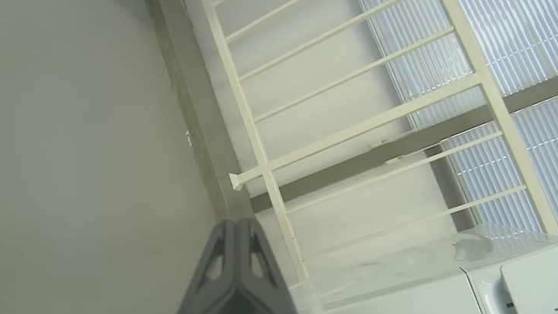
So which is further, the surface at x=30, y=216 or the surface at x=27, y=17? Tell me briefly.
I think the surface at x=27, y=17.
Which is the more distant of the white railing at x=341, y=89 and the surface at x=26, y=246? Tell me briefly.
The white railing at x=341, y=89.
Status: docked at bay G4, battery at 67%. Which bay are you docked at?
I'm docked at bay G4.
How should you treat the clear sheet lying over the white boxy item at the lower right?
Gently, without snagging or tearing it
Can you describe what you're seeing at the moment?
I see a tilted view of a plain grey surface, cream-coloured metal bars in front of a pale wall and ribbed translucent panels, and part of a white boxy item at the lower right, with my grey gripper at the bottom.
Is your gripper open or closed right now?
My gripper looks closed, with its fingers together.
